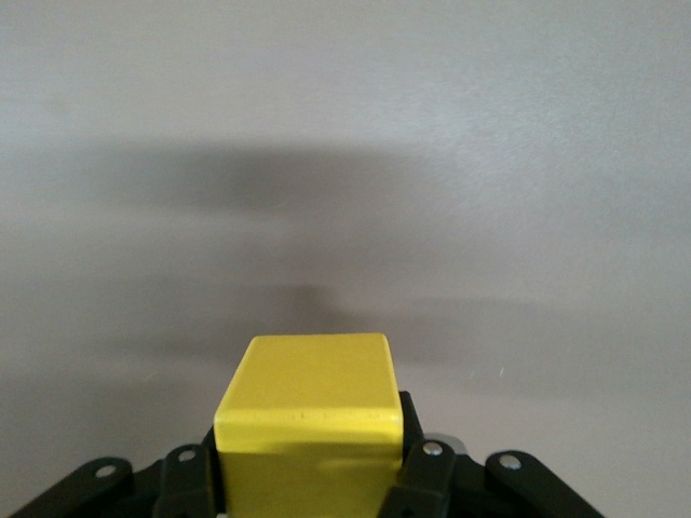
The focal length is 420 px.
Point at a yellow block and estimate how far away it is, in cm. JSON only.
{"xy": [308, 420], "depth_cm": 11.4}
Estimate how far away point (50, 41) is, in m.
0.215
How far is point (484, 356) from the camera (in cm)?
24.0
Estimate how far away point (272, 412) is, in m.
0.114
